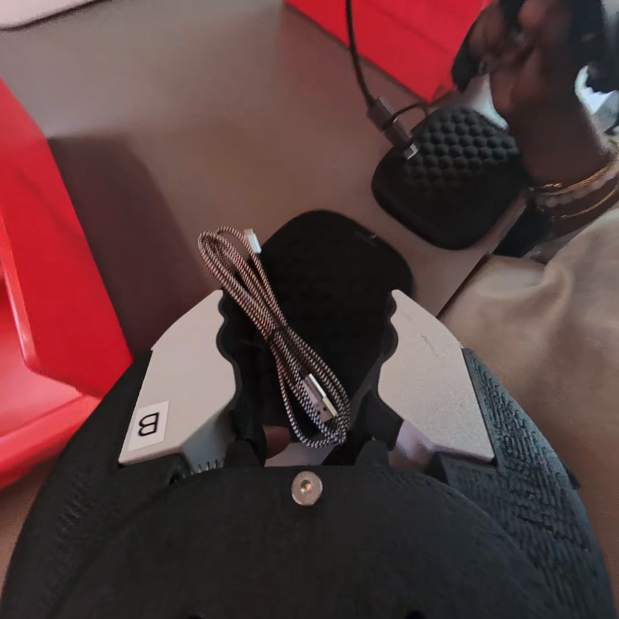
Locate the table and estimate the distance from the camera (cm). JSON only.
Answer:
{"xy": [201, 117], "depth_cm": 27.4}

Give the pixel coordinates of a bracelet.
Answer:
(566, 198)

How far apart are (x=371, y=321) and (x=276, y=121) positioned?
0.808 feet

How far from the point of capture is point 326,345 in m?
0.187

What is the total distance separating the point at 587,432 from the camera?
11.3cm

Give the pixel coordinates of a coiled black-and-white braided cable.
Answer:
(274, 335)

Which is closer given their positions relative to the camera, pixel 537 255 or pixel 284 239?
pixel 284 239

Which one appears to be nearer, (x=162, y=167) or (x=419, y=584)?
(x=419, y=584)

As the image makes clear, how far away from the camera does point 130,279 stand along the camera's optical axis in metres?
0.208

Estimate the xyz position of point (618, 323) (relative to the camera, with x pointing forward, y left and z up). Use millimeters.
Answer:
(139, -166, -8)

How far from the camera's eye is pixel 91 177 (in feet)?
0.773

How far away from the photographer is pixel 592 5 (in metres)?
0.140

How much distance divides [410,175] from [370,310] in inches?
5.83

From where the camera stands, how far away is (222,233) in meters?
0.227

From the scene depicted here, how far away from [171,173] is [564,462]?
0.339m

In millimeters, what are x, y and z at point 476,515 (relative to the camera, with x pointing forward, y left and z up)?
(46, -29, -36)

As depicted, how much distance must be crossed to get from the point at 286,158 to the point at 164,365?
0.255 meters

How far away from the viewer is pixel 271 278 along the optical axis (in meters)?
0.200

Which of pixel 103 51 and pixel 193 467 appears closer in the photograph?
pixel 193 467

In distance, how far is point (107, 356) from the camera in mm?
144
